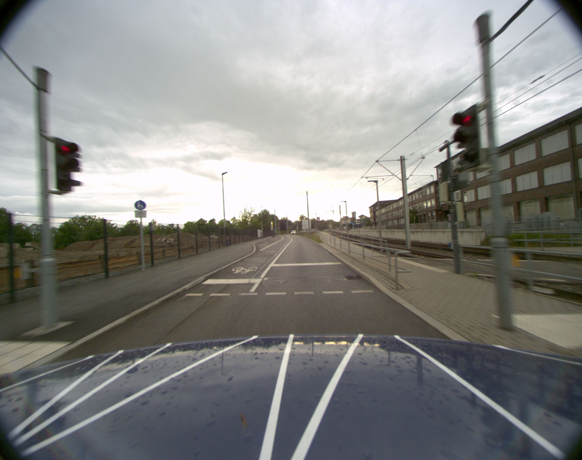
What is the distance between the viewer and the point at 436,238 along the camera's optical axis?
1948 cm

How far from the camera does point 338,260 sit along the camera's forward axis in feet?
32.9

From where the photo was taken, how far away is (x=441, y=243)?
1784 cm

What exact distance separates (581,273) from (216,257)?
1537cm

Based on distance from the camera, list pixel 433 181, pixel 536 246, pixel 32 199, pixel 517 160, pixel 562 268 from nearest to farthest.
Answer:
pixel 32 199 < pixel 562 268 < pixel 536 246 < pixel 517 160 < pixel 433 181

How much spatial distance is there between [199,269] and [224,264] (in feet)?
4.84

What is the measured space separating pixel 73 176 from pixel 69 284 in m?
6.59

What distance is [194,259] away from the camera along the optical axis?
41.2 ft

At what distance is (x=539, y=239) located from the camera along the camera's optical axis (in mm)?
11785

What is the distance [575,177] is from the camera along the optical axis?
26852 millimetres

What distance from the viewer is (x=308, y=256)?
12.5 meters

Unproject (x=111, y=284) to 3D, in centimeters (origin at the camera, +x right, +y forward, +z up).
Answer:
(-599, 676, -174)

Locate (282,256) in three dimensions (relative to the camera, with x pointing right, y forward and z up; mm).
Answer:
(-647, 13377, -1585)

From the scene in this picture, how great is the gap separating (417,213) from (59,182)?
271 feet

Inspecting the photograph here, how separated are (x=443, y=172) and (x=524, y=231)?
36.0 feet

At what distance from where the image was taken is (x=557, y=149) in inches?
1128

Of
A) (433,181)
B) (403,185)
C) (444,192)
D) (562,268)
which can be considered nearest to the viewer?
(444,192)

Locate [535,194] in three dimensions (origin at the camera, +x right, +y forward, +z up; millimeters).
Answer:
(37865, 31787, 5814)

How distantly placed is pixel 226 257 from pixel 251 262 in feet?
9.96

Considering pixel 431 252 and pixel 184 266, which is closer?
pixel 184 266

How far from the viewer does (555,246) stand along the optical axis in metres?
11.6

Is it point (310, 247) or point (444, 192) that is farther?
point (310, 247)

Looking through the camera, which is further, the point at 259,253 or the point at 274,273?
the point at 259,253
